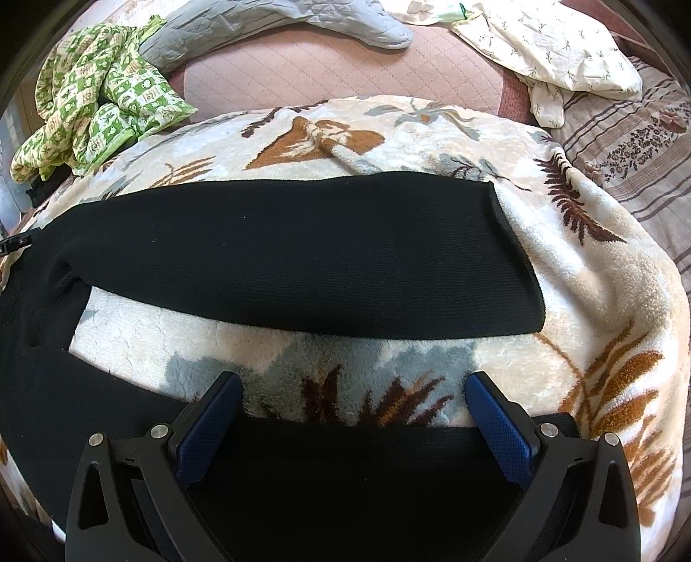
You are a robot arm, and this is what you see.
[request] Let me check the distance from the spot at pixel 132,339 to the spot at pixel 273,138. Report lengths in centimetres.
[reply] 24.3 cm
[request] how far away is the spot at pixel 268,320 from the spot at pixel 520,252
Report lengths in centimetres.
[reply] 13.5 cm
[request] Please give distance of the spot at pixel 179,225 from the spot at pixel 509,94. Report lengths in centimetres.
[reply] 53.4 cm
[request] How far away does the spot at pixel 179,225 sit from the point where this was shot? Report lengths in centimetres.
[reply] 14.0 cm
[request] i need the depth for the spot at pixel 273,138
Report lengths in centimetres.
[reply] 24.6 cm
